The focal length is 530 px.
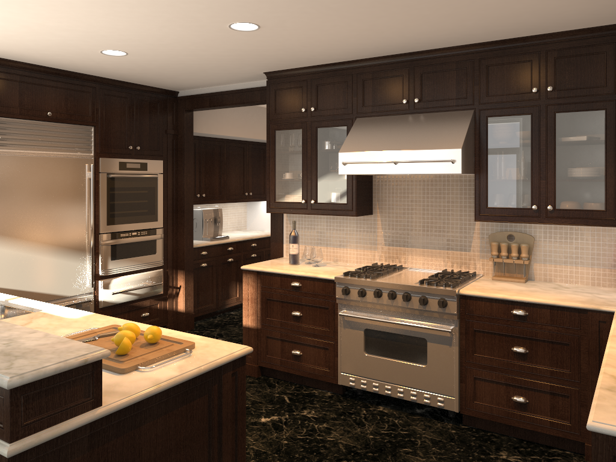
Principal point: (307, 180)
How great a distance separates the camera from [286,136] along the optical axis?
4.63 m

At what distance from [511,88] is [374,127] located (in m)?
1.00

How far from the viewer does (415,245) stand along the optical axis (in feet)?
14.1

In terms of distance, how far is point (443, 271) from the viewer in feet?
13.2

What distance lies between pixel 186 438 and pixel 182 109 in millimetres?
4175

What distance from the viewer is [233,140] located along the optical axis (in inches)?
273

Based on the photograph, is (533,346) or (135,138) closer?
(533,346)

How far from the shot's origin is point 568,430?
10.3 ft

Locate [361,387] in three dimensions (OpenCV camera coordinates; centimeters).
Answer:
(39, 150, 386)

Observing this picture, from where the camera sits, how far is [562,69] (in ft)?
11.3

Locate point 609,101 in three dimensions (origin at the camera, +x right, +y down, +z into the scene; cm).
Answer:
(188, -49, 330)

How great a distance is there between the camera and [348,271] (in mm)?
4001

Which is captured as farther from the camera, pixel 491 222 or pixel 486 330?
pixel 491 222

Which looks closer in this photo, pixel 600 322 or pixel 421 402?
pixel 600 322

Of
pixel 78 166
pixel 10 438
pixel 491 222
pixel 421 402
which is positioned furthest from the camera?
pixel 78 166

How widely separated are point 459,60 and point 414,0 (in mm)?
1093

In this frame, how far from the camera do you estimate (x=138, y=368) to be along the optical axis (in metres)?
2.00

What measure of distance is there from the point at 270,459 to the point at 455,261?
1.98 metres

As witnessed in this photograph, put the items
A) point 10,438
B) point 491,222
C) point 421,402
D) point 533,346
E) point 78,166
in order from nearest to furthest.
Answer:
point 10,438, point 533,346, point 421,402, point 491,222, point 78,166

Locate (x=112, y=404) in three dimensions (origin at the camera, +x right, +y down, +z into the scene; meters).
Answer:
(-0.63, 0.72, 1.71)

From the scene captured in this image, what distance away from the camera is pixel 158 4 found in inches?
115

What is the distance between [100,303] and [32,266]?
778 millimetres

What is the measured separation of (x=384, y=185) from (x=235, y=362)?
2507 millimetres
